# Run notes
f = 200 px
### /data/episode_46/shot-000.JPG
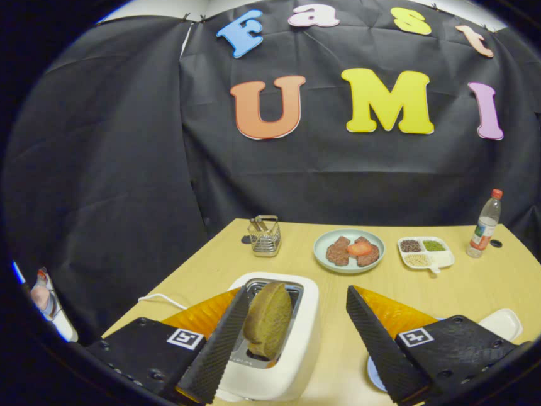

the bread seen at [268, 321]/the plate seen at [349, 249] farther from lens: The plate
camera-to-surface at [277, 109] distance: 744 mm
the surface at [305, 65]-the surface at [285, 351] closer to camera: The surface at [285, 351]
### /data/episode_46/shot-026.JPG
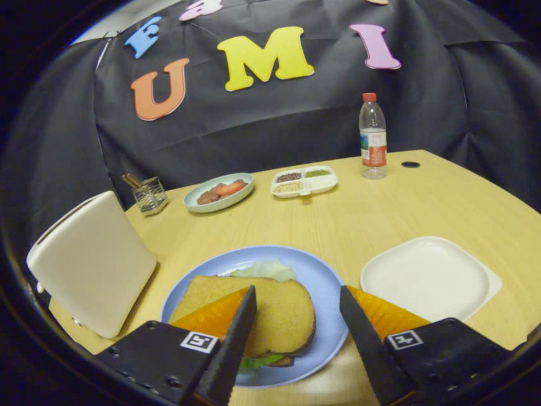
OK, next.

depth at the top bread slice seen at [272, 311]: 136 mm
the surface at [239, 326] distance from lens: 93 mm
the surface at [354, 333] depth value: 90 mm
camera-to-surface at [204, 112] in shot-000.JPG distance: 796 mm
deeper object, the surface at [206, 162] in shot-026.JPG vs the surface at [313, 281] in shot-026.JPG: The surface at [206, 162] in shot-026.JPG
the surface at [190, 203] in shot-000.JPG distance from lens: 925 mm
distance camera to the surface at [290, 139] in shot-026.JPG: 747 mm
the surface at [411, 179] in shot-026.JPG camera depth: 406 mm
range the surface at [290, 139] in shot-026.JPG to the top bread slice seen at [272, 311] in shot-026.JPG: 722 mm
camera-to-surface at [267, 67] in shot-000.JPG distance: 690 mm
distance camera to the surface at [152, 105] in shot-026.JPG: 704 mm
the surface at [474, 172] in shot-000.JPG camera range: 508 mm
